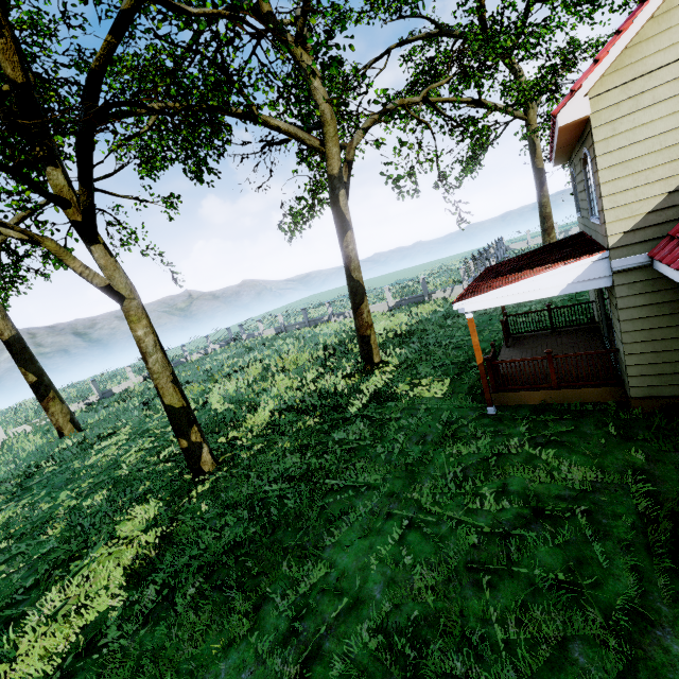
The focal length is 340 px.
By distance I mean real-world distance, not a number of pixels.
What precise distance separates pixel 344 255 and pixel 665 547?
1263 centimetres

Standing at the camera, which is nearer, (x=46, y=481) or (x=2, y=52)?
(x=2, y=52)

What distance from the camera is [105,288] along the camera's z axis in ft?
32.8

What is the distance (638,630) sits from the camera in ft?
12.6

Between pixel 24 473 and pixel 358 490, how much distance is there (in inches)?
722

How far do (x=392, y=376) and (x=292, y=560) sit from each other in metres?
8.92

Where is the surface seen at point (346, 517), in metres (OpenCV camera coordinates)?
(0.14, 3.67, 7.00)

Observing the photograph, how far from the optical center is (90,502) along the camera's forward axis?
36.8ft

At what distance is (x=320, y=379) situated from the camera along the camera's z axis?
53.7 ft

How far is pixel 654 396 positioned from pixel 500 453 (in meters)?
3.37

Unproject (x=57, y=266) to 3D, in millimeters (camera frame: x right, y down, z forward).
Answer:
(-9665, -2493, 11648)

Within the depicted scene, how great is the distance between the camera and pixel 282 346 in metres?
28.2

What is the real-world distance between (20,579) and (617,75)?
16.6 m

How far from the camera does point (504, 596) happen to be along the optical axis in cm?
461

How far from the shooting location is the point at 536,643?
4.01 m

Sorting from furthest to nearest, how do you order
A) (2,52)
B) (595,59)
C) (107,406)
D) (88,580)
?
(107,406) → (2,52) → (88,580) → (595,59)

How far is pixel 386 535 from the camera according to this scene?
20.5 feet

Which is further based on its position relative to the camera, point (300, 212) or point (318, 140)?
point (300, 212)

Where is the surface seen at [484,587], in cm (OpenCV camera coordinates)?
(205, 351, 480)

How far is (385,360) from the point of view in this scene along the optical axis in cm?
1647

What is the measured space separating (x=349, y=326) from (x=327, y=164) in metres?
13.6

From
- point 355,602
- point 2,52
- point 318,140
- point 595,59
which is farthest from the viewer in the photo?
point 318,140

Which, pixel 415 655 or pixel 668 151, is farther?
pixel 668 151
